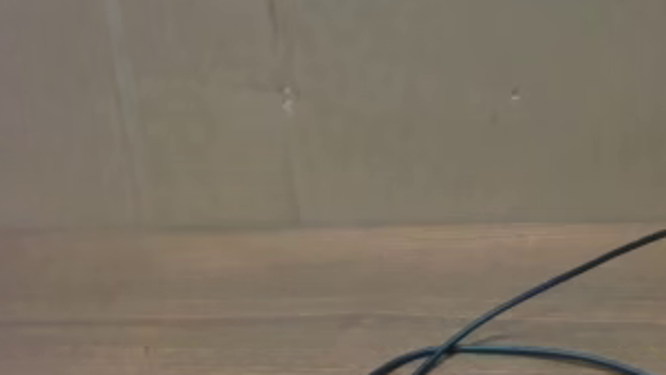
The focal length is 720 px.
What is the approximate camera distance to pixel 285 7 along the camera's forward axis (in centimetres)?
59.7

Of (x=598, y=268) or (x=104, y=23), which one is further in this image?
(x=104, y=23)

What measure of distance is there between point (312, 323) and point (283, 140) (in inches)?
7.79

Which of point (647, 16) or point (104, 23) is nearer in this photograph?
point (647, 16)

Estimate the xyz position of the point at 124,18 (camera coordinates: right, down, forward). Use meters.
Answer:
(-0.167, -0.137, 0.629)

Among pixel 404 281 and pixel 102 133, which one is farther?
pixel 102 133

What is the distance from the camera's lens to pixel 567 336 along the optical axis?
0.438 m

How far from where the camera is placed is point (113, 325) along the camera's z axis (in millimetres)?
525

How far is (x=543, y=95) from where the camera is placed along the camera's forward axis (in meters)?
0.573

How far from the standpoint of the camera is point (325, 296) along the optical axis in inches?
20.76

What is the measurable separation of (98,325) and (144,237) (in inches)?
6.13

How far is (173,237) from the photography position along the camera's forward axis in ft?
2.187

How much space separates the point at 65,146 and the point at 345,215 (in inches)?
10.17

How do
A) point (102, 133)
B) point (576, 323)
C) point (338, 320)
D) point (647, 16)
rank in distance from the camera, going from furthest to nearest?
point (102, 133)
point (647, 16)
point (338, 320)
point (576, 323)

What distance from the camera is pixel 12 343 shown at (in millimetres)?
520

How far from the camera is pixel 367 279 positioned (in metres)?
0.546

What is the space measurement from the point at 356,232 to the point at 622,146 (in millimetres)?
238

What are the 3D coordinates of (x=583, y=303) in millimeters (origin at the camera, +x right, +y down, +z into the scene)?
(173, 80, 472)

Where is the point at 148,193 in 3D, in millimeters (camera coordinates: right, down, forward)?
(-164, 7, 683)

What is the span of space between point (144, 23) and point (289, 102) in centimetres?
13.3

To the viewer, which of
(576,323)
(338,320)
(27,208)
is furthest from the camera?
(27,208)

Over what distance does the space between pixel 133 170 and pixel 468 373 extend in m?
0.387

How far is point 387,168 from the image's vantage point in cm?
62.5
